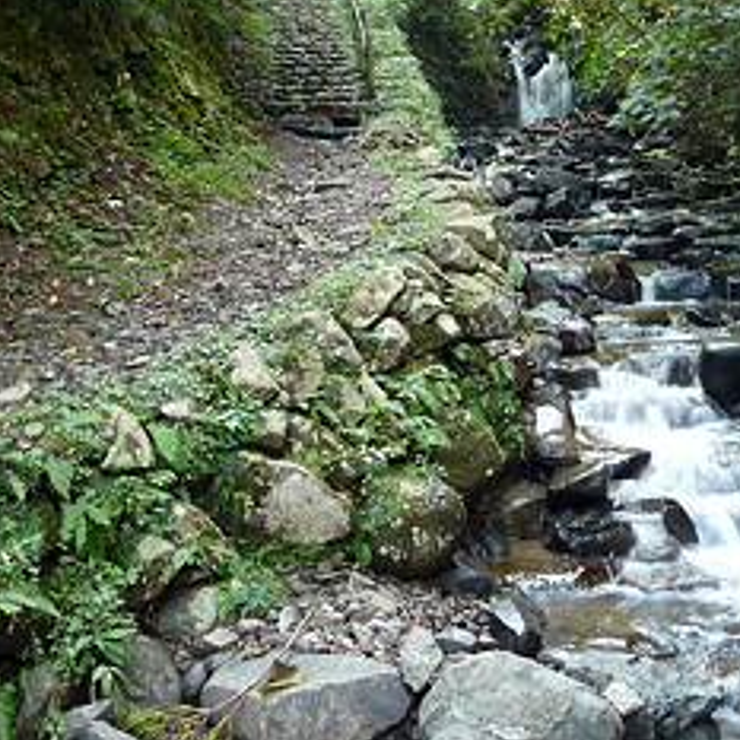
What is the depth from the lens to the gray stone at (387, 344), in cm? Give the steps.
Edges: (389, 316), (389, 371)
Actual size across the line of sight ≈ 35.1 cm
Size in pixels = 371 − 316 = 55 px
Focal length ≈ 830 px
Distance = focal length × actual size / size in pixels = 830 × 35.1 / 55 = 529.7 cm
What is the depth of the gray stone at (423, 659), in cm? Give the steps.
Edges: (418, 625), (418, 694)
Actual size across the line of sight ≈ 27.9 cm
Size in pixels = 694 − 625 = 69 px
Distance = focal length × actual size / size in pixels = 830 × 27.9 / 69 = 335.6 cm
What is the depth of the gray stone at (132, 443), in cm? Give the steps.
Edges: (121, 407), (121, 472)
Actual size across the line of sight ≈ 28.6 cm
Size in pixels = 472 − 407 = 65 px
Distance = focal length × actual size / size in pixels = 830 × 28.6 / 65 = 365.2 cm
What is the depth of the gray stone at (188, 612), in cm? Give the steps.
Edges: (155, 617), (220, 617)
Actual size across the line of sight ≈ 27.3 cm
Size in pixels = 220 − 155 = 65 px
Distance = focal length × actual size / size in pixels = 830 × 27.3 / 65 = 348.6 cm
